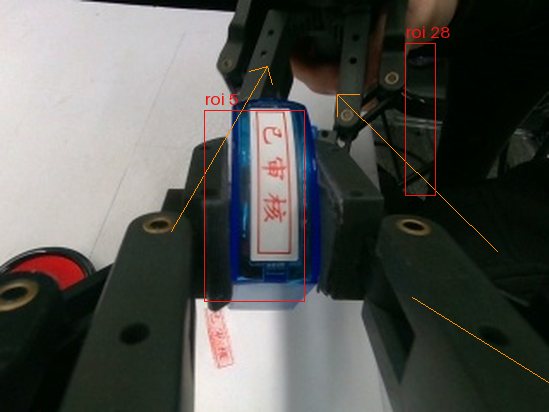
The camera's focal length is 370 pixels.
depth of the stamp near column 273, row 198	101 millimetres
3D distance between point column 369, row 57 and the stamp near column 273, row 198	96 millimetres
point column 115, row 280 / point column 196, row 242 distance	28 millimetres
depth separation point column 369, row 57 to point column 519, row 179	158 millimetres
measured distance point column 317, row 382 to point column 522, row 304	157 millimetres
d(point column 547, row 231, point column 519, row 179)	56 millimetres
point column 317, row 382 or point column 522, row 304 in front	point column 522, row 304
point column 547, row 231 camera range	280 millimetres
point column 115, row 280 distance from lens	62 millimetres
